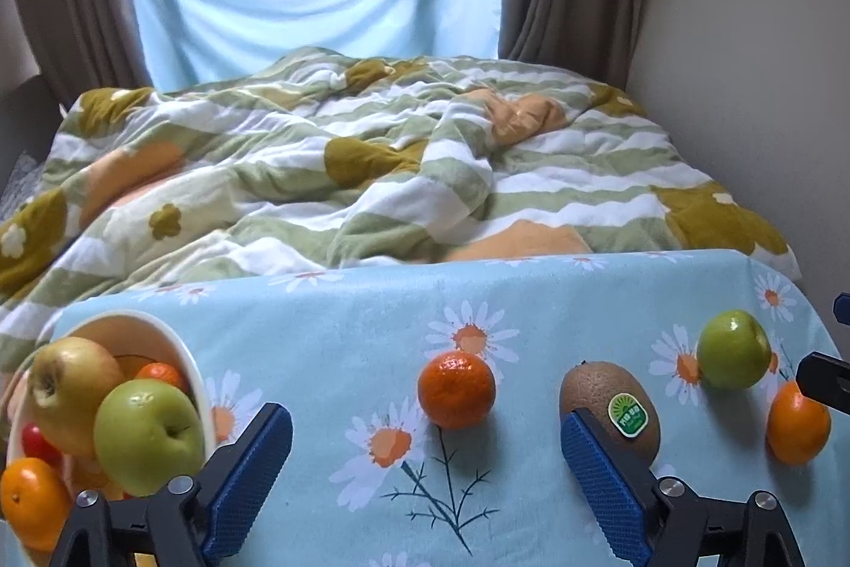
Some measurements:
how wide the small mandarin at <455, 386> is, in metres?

About 0.036 m

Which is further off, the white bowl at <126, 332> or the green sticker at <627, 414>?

The white bowl

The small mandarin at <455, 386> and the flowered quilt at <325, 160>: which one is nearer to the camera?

The small mandarin

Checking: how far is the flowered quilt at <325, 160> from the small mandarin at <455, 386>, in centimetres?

About 50.8 cm

